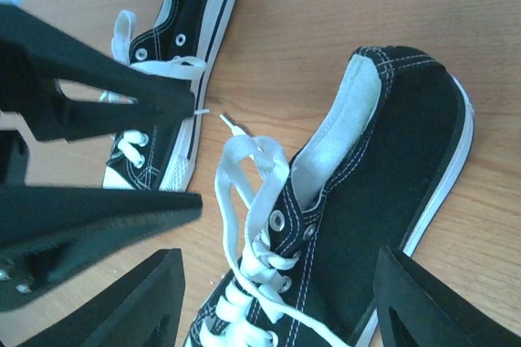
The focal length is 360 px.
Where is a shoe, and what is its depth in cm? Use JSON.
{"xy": [153, 157], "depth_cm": 27.3}
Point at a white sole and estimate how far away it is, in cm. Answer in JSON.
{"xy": [462, 151], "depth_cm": 16.4}
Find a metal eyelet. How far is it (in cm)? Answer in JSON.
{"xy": [277, 219], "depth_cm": 16.9}
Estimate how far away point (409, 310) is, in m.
0.071
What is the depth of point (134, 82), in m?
0.141
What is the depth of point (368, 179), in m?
0.176
